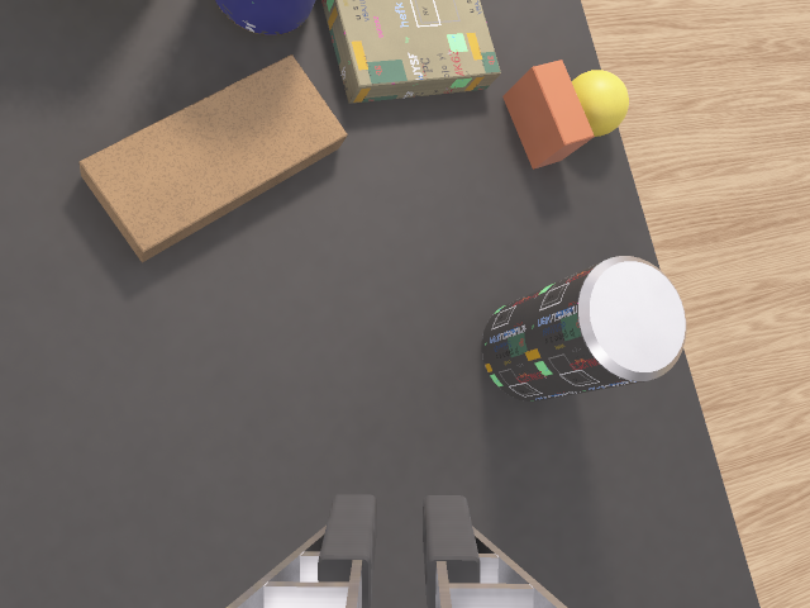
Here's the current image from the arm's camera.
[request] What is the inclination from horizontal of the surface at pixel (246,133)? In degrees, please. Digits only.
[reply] 0
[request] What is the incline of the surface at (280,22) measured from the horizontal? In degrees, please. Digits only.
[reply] 90
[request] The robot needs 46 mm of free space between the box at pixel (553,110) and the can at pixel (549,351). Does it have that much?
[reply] yes
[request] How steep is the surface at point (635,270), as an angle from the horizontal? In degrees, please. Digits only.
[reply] 0
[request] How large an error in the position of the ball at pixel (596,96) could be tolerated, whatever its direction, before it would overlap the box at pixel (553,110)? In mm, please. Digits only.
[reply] 7
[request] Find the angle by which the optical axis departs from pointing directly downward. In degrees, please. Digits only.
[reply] 23
